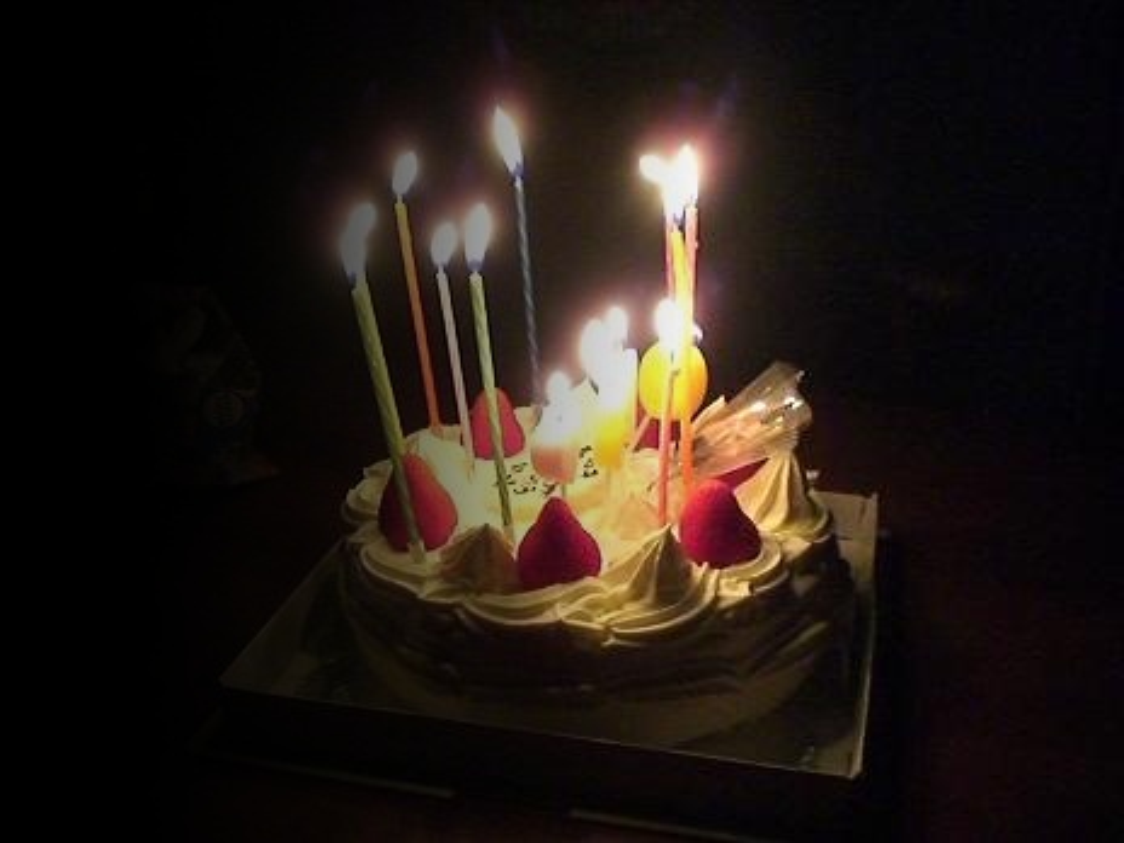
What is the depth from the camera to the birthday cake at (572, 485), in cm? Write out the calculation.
Edges: (503, 110), (503, 702)
Real size across the line of sight ≈ 21.1 cm
Size in pixels = 702 - 110 = 592 px
Focal length ≈ 1230 px
Distance from the camera = focal length · real size / size in pixels = 1230 · 21.1 / 592 = 43.8 cm
